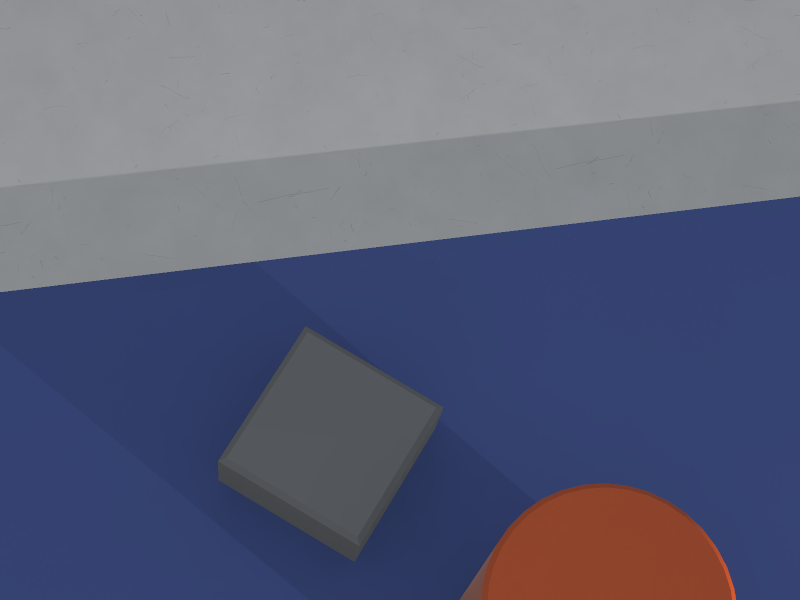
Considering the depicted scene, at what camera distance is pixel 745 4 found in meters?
2.193

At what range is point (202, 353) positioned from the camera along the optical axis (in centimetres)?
39.4

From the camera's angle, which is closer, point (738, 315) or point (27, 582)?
point (27, 582)

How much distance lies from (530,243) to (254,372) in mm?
70

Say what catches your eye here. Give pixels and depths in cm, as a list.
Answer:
- block (329, 443): 37.0 cm

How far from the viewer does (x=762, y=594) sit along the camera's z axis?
0.387 meters

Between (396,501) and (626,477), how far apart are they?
51mm

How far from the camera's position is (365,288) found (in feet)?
1.321

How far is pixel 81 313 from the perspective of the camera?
395mm

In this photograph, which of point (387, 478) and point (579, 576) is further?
point (387, 478)

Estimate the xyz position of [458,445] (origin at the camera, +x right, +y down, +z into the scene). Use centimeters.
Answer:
(1.3, 3.2, 39.2)

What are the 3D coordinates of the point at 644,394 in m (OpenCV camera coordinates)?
(0.055, 0.021, 0.400)

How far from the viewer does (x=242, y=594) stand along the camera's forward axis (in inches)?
14.85

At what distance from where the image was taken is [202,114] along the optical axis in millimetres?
2081

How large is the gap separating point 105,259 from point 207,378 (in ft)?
5.397

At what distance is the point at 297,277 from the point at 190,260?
64.24 inches

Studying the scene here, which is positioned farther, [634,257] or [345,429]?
[634,257]

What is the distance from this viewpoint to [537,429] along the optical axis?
0.395m
